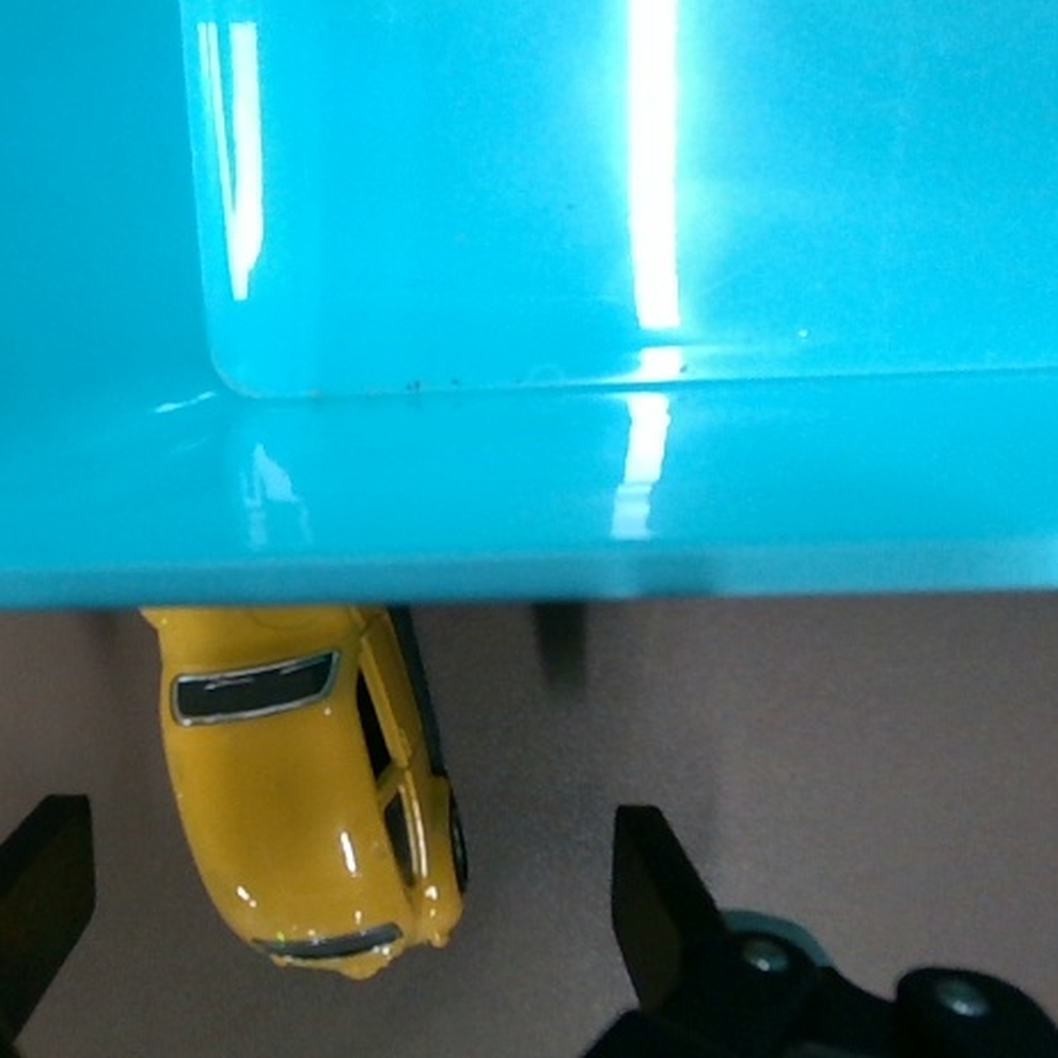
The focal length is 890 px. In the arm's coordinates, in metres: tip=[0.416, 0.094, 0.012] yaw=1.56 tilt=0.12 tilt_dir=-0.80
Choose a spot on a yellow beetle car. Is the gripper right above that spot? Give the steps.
Yellow beetle car: pixel (314, 795)
Going straight down, the gripper lands at: (354, 853)
Gap right in the picture ≈ -0.007 m
Gap up in the picture ≈ 0.013 m
Picture right, in the arm's axes = (cos(yaw), sin(yaw)) = (cos(1.56), sin(1.56)) = (0.011, 1.000)
Picture up, in the arm's axes = (-sin(yaw), cos(yaw)) = (-1.000, 0.011)
Move = gap right · picture right + gap up · picture up = -0.007 · (0.011, 1.000) + 0.013 · (-1.000, 0.011) = (-0.013, -0.007) m
Goal = tip + move = (0.416, 0.094) + (-0.013, -0.007) = (0.403, 0.087) m
Distance to move = √((-0.013)² + (-0.007)²) = 0.015 m
Lined up (within 0.02 m)? 0.015 < 0.02, so yes
